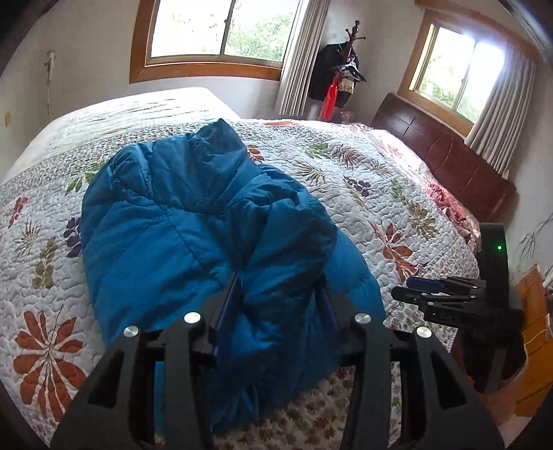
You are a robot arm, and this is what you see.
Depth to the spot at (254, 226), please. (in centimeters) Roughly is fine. Approximately 14 centimetres
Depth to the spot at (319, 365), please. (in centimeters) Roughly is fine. Approximately 14 centimetres
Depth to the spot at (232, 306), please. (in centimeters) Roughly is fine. Approximately 9 centimetres
